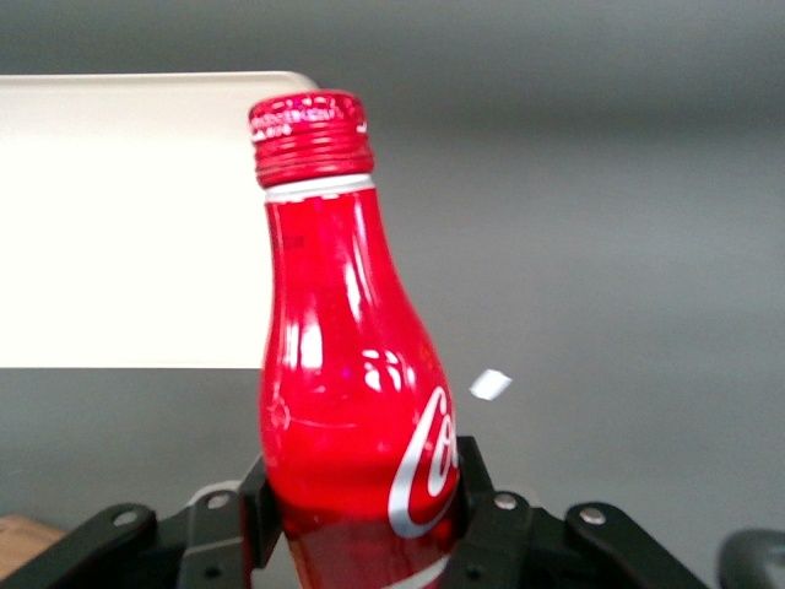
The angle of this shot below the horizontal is 83 deg.
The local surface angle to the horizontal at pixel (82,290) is 0 deg.
